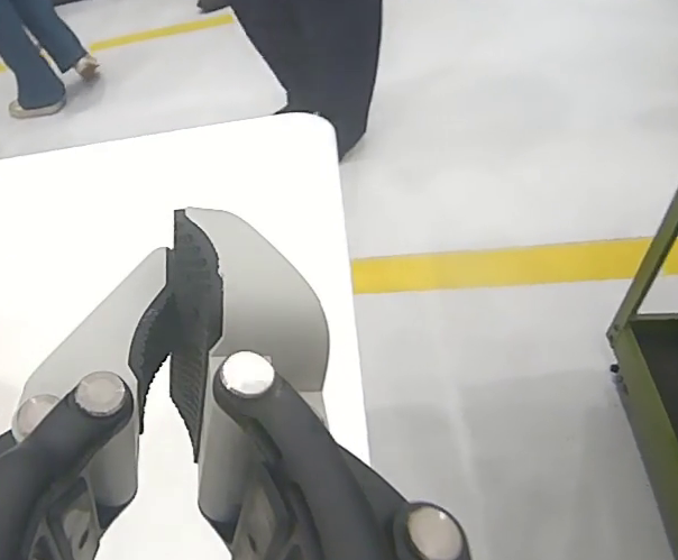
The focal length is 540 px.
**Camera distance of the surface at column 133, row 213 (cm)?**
50.3 centimeters

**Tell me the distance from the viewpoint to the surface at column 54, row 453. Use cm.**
6.9 centimeters

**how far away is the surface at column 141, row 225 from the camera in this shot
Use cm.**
49.2 centimeters

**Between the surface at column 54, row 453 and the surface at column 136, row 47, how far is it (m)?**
2.378 meters

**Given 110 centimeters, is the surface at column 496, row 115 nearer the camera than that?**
No

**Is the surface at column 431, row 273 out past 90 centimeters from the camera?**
Yes

